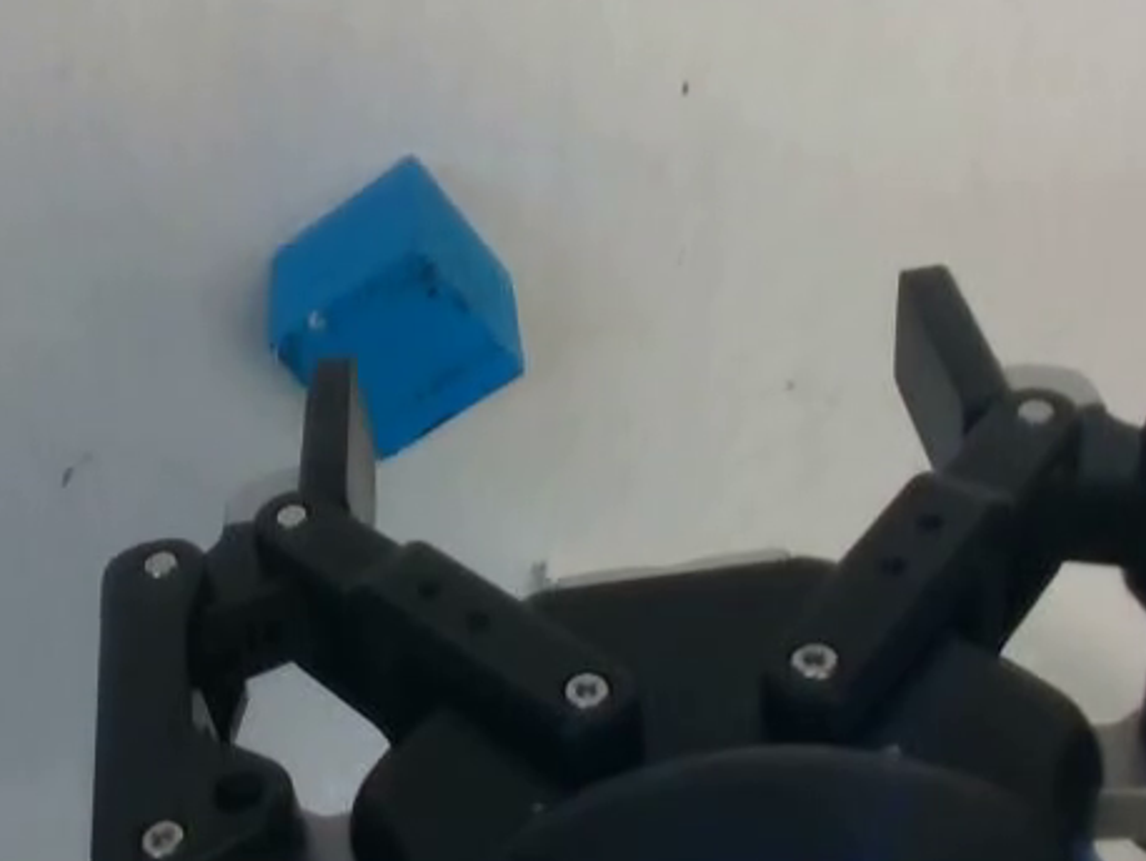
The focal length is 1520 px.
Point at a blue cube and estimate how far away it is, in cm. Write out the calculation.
Position in the image: (391, 306)
Edge pixels: (323, 218), (461, 412)
Apparent span = √((461 − 323)² + (412 − 218)²) = 238 px
Actual span ≈ 6.7 cm
Distance = focal length × actual span / apparent span = 1520 × 6.7 / 238 = 42.8 cm
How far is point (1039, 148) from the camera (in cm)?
42.6
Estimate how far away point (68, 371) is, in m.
0.458
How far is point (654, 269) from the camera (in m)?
0.445
